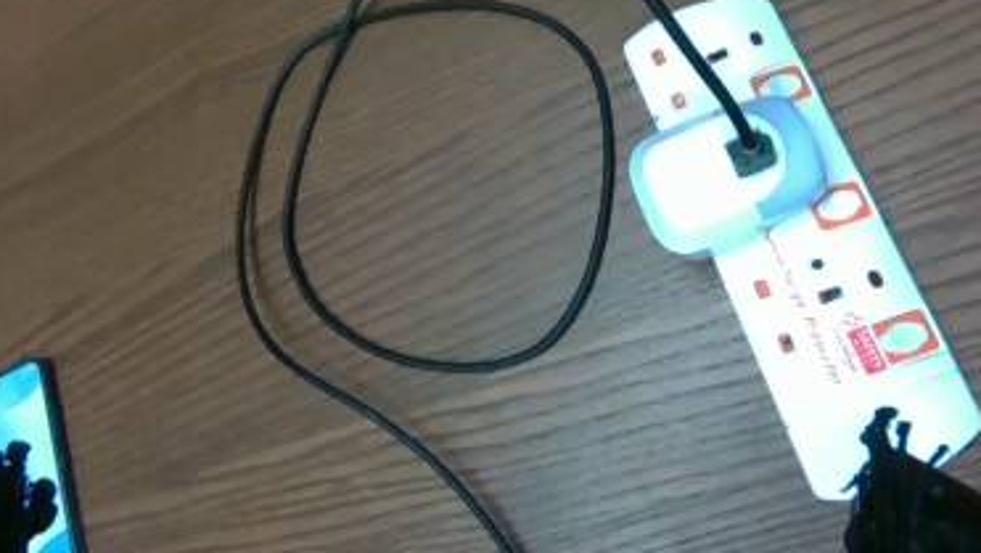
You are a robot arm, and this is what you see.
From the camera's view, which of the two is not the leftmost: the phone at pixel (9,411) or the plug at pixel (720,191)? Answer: the plug
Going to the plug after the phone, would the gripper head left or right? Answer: right
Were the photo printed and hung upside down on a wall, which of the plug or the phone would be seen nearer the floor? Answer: the plug
